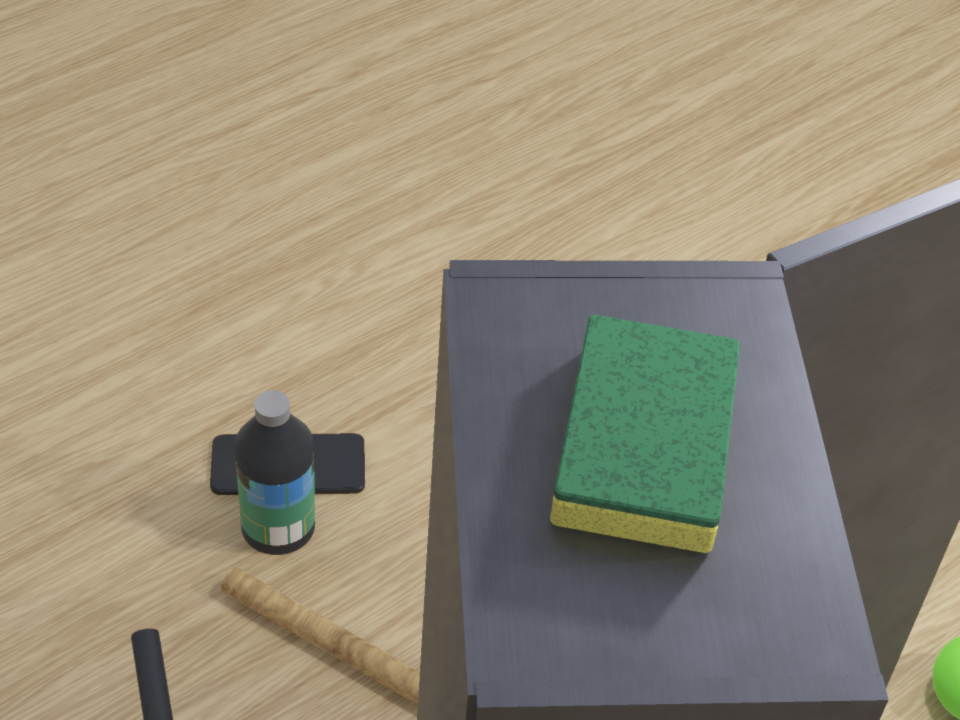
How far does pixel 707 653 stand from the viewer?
0.709 metres

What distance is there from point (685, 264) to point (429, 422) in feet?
2.716

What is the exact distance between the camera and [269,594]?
4.900 feet

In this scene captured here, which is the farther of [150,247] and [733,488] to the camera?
[150,247]

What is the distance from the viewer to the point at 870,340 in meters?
0.968

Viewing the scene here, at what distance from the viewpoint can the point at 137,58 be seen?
2.029m

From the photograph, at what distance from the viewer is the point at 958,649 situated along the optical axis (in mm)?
1449

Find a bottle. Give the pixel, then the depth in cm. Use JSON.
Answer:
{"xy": [275, 477], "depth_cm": 147.0}

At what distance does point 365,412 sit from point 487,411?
89.2 cm

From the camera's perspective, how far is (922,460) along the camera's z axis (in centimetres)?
111.9

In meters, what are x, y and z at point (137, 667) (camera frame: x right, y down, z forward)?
(-0.264, 0.237, 1.310)

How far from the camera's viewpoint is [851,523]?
1.129m

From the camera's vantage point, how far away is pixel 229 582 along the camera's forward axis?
1.503 metres

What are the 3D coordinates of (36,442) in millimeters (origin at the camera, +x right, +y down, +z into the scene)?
(-424, 79, 1626)

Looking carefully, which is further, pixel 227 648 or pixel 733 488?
pixel 227 648

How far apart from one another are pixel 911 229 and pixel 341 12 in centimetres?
132.2

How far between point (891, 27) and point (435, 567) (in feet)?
4.742

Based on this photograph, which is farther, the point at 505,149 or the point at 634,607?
the point at 505,149
